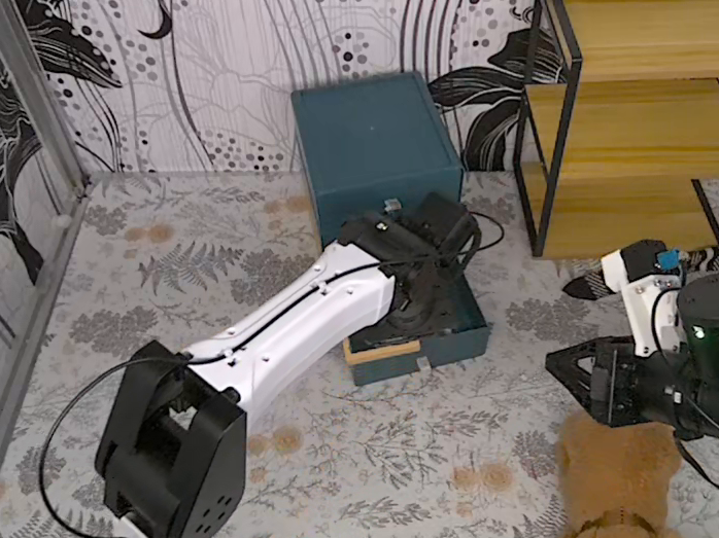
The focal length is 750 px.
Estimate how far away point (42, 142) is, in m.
1.177
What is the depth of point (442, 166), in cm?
94.7
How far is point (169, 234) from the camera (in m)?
1.162
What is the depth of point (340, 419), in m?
0.960
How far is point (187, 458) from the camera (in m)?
0.491
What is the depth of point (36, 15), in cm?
104.2
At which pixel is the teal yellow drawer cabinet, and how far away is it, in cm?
(364, 153), 95.7 cm
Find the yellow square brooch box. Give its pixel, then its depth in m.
(360, 349), 0.897 m
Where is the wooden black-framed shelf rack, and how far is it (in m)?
(612, 148), 1.004 m
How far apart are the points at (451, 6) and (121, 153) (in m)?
0.594
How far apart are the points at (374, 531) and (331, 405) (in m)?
0.171
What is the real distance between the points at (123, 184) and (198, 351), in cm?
79.0
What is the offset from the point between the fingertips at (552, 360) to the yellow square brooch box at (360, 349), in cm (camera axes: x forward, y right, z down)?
21.3, -18.5, 1.9
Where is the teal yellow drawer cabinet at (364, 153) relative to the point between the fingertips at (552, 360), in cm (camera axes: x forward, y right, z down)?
27.3, -18.3, -22.1
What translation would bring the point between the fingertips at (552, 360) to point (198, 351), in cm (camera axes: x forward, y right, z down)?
-15.8, -28.0, -3.1
